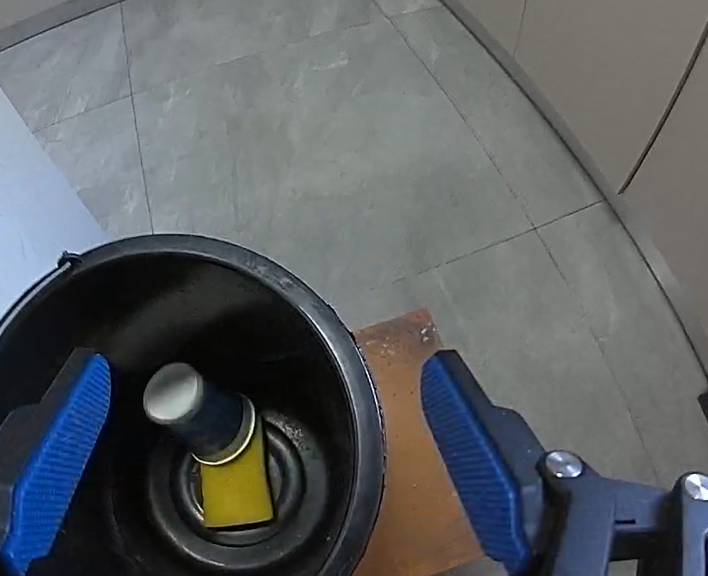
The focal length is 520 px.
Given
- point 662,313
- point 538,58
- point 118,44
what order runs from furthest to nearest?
1. point 118,44
2. point 538,58
3. point 662,313

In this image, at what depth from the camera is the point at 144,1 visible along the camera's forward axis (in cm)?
147.7

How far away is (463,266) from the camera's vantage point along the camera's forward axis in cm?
104.7

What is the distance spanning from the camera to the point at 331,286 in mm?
1033

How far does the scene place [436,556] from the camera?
42.9cm

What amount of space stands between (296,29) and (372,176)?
583 mm

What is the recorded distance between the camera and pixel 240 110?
1239mm

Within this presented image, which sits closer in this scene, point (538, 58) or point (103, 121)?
point (538, 58)

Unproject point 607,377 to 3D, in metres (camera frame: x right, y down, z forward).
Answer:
(0.510, 0.188, 0.937)

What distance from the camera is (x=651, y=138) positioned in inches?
33.24

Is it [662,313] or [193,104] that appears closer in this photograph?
[662,313]

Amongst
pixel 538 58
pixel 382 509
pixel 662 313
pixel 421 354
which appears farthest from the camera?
pixel 538 58

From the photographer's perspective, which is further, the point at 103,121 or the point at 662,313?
the point at 103,121

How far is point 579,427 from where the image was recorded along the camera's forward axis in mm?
900

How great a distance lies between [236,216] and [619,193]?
33.63 inches

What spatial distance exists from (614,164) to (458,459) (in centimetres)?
108.3

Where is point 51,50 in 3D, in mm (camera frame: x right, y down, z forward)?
(-1007, -795, 1391)

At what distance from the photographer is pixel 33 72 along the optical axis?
1348 millimetres

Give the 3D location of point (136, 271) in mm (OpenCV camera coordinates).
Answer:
(-132, -8, 296)

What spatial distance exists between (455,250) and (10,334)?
90.9 centimetres

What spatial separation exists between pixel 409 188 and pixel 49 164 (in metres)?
0.74

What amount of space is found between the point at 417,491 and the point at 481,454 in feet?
1.32

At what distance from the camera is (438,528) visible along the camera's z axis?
44.1cm
